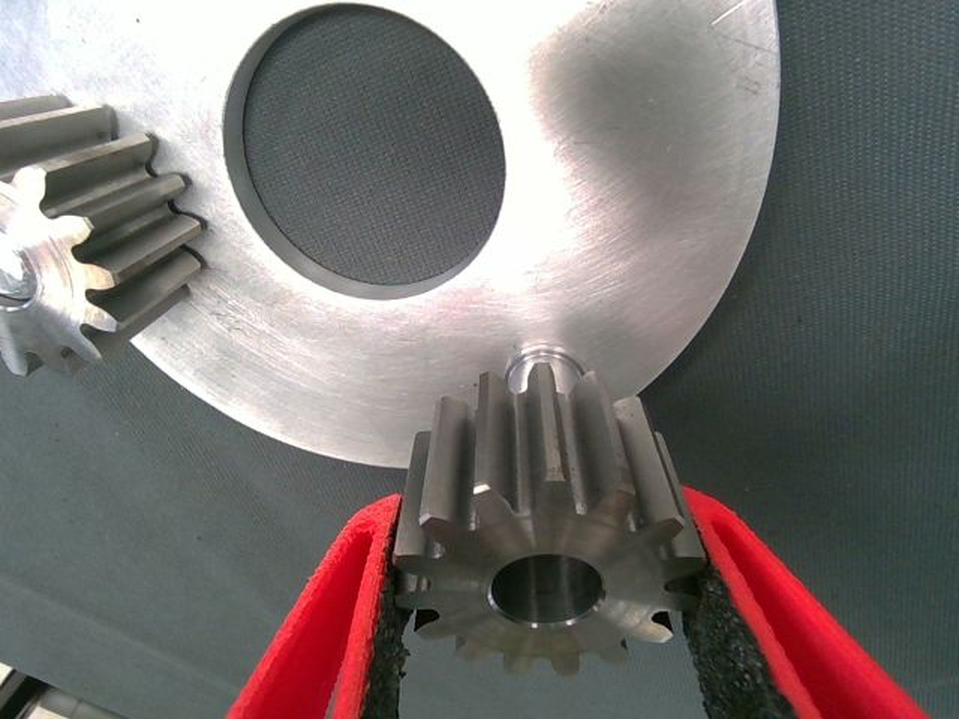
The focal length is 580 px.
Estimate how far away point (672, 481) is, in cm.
8.0
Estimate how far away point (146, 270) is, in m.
0.10
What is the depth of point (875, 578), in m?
0.15
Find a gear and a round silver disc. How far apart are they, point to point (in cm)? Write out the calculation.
Gear: pixel (95, 261), depth: about 8.4 cm
Round silver disc: pixel (634, 105), depth: about 9.0 cm
Gap across the image: about 8.5 cm
Depth gap = 9.0 - 8.4 = 0.6 cm
Total distance = sqrt(gap across the image^2 + depth gap^2) = sqrt(8.5^2 + 0.6^2) = 8.5 cm
